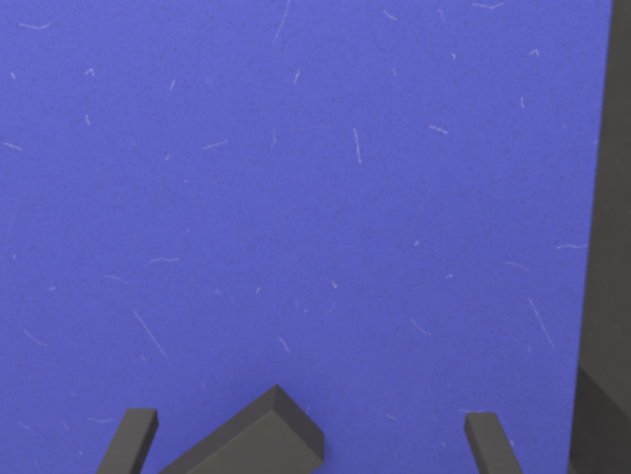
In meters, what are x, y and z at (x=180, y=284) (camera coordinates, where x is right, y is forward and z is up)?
(-0.077, 0.302, -0.027)

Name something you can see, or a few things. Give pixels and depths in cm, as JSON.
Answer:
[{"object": "block", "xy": [258, 441], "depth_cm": 29.4}]

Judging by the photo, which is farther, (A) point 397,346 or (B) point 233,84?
(A) point 397,346

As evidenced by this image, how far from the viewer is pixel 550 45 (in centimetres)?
26.5

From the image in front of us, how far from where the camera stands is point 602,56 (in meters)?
0.27

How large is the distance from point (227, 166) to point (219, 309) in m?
0.08

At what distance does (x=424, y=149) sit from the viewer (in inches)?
11.01

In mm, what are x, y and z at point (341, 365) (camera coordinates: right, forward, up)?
(16, 313, -76)

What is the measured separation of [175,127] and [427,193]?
5.45 inches

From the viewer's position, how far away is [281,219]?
0.954 feet

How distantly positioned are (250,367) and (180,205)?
4.09 inches

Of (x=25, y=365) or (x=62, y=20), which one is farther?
(x=25, y=365)

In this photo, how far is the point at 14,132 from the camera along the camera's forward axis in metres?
0.28

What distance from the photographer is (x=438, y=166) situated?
282 millimetres

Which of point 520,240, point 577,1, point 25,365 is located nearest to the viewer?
point 577,1

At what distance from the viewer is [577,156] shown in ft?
0.92

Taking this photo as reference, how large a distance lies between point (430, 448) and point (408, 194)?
0.525 ft

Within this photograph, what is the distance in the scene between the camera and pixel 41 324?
310 mm
